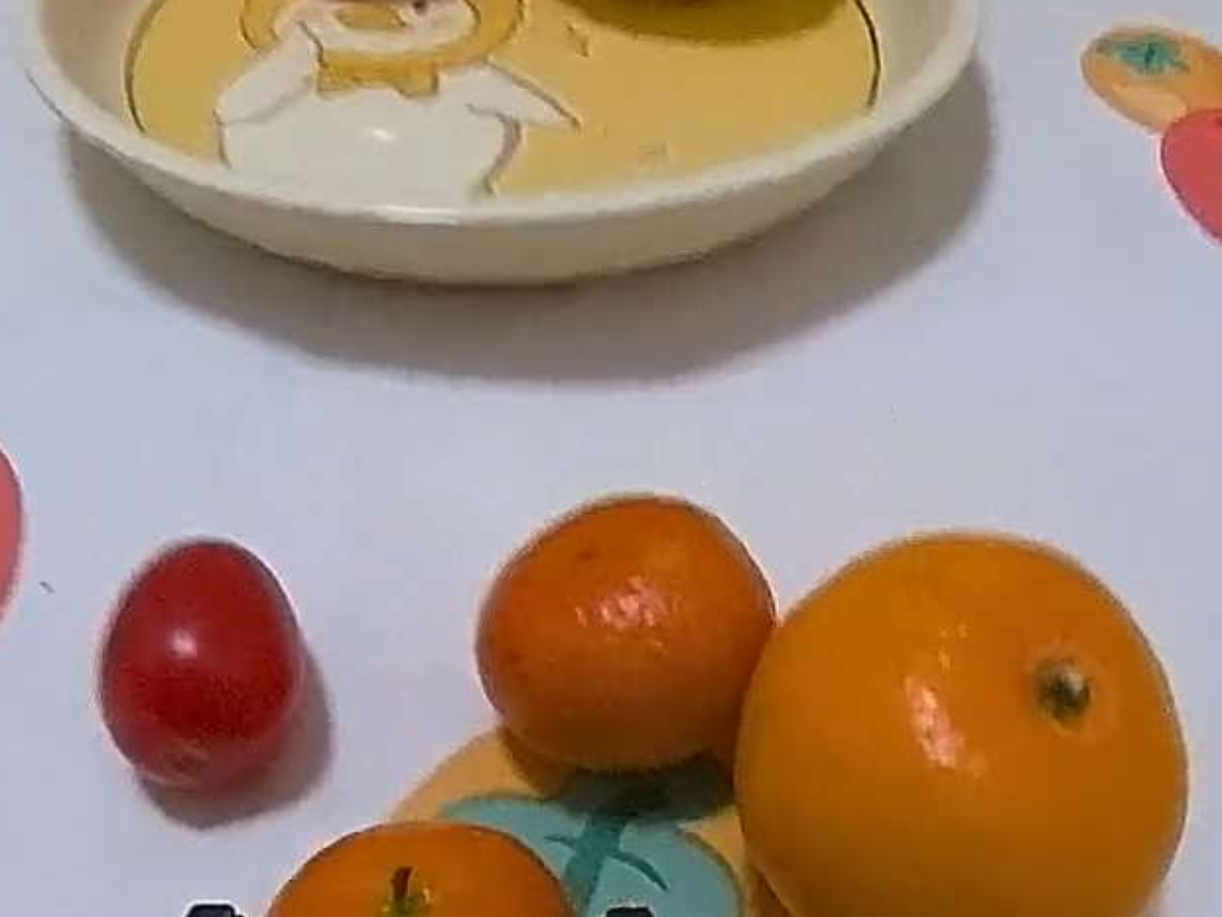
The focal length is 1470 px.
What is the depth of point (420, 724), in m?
0.209
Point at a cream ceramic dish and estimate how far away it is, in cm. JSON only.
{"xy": [921, 93], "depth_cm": 23.4}
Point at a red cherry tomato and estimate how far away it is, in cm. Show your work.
Pixel: (202, 669)
Edges: (101, 707), (303, 640)
Span in the image = √((303 − 101)² + (707 − 640)²) = 213 px
Real span ≈ 2.9 cm
Depth = focal length × real span ÷ span in the image = 1470 × 2.9 ÷ 213 = 20.0 cm
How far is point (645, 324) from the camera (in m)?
0.252
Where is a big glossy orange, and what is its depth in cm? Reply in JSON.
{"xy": [964, 764], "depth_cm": 15.2}
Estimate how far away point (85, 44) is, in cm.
28.8
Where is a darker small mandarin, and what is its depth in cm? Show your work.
Pixel: (625, 630)
Edges: (621, 495), (630, 775)
Span in the image = √((630 − 621)² + (775 − 495)²) = 280 px
Real span ≈ 3.7 cm
Depth = focal length × real span ÷ span in the image = 1470 × 3.7 ÷ 280 = 19.4 cm
